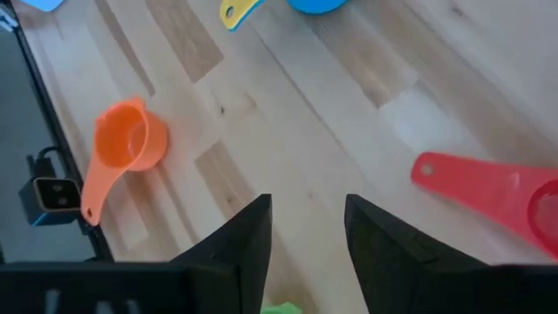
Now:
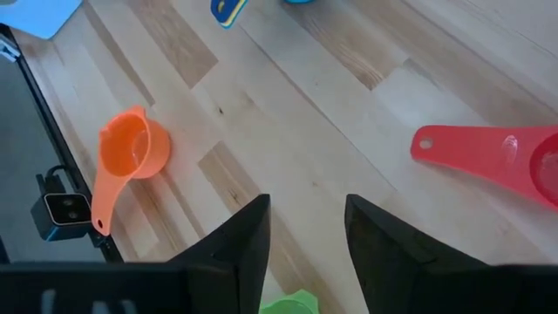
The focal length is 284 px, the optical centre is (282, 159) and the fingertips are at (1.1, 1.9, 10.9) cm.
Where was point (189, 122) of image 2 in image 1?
[189, 118]
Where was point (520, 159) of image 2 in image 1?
[518, 198]
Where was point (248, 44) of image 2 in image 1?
[256, 42]
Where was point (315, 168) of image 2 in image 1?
[311, 179]
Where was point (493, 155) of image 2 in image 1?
[492, 191]
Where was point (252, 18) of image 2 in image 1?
[263, 18]
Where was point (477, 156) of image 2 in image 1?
[476, 190]
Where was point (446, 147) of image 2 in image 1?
[447, 177]
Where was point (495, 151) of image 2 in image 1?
[494, 187]
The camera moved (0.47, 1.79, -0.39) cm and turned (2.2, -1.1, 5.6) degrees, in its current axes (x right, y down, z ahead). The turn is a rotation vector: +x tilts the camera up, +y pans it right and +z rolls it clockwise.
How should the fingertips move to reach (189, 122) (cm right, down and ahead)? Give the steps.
Match in image 1: (189, 118)
Lens distortion: small
Corrected for the turn = (189, 118) rotated by (-2.2, 1.1, -5.6) degrees = (192, 138)
Parallax in y = 138 - 122 = 16 px
Pixels from centre = 138 - 159 = -21 px
Depth = (focal length × move down - pixels from centre × move ahead) / parallax = (284 × 1.79 - (-21) × (-0.39)) / 16 = (508.36 - 8.19) / 16 = 500.17 / 16 = 31.3 cm
Right of the camera = (x - centre x) × depth / focal length = (189 - 282) × 31.3 / 284 = -10.2 cm
Down from the camera = (y - centre y) × depth / focal length = (122 - 159) × 31.3 / 284 = -4.1 cm
Offset = (right, down, depth) - fingertips = (-10.2, -4.1, 31.3) - (1.1, 1.9, 10.9) = (-11.3, -6.0, 20.4) cm
Would the fingertips close on that exact spot? no
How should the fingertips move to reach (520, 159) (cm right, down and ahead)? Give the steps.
Match in image 1: (518, 198)
Lens distortion: small
Corrected for the turn = (518, 198) rotated by (-2.2, 1.1, -5.6) degrees = (532, 186)
Parallax in y = 186 - 159 = 27 px
Pixels from centre = 186 - 159 = 27 px
Depth = (focal length × move down - pixels from centre × move ahead) / parallax = (284 × 1.79 - 27 × (-0.39)) / 27 = (508.36 - (-10.53)) / 27 = 518.89 / 27 = 19.2 cm
Right of the camera ≈ 16.3 cm
Down from the camera ≈ 0.0 cm
Offset = (right, down, depth) - fingertips = (16.3, 0.0, 19.2) - (1.1, 1.9, 10.9) = (15.2, -1.9, 8.3) cm
Would the fingertips close on that exact spot? no
